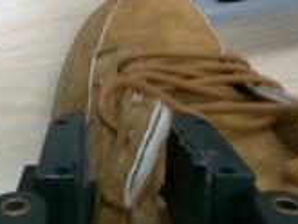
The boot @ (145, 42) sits 19.7 cm from the camera.
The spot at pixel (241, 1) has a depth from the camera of 34.5 cm.
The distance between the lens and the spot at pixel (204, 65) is 18.5 cm.
